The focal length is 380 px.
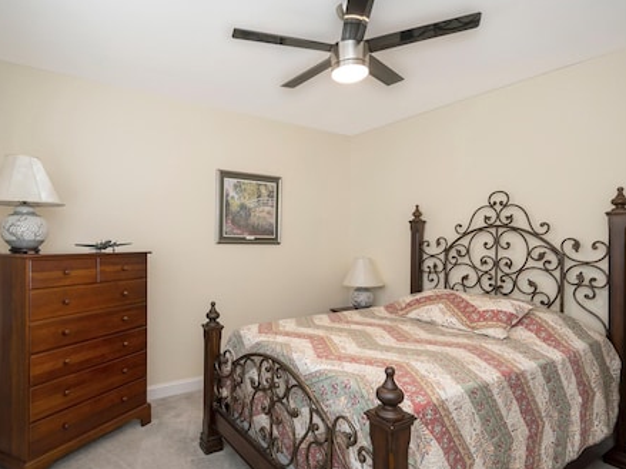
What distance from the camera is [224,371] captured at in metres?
2.34

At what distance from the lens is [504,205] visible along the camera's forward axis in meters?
3.13

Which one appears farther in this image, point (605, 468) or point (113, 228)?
point (113, 228)

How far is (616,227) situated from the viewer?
8.35 feet

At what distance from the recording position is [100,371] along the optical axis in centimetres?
228

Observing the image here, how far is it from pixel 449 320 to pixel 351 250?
1.87m

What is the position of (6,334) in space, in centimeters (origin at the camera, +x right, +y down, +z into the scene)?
(-170, 55, 194)

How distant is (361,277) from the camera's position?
12.6 ft

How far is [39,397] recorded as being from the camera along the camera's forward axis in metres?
1.93

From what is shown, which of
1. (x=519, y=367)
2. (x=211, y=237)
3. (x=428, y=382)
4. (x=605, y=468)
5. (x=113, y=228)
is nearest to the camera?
(x=428, y=382)

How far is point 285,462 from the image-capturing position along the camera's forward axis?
5.93ft

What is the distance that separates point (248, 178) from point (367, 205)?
138 centimetres

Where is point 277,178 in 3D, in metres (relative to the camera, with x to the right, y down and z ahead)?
(-0.38, -0.56, 3.85)

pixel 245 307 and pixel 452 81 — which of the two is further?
pixel 245 307

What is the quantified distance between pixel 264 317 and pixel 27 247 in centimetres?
221

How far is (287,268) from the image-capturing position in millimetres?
3962

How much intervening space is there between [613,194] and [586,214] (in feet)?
0.61

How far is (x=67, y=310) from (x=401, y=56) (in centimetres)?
261

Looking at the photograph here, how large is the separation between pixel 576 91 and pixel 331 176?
2.23m

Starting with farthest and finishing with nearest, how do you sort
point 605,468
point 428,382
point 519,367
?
point 605,468 → point 519,367 → point 428,382

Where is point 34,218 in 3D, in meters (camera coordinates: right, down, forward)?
(-1.63, -0.09, 2.09)

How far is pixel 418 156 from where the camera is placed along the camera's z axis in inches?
148

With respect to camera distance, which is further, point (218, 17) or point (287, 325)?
point (287, 325)
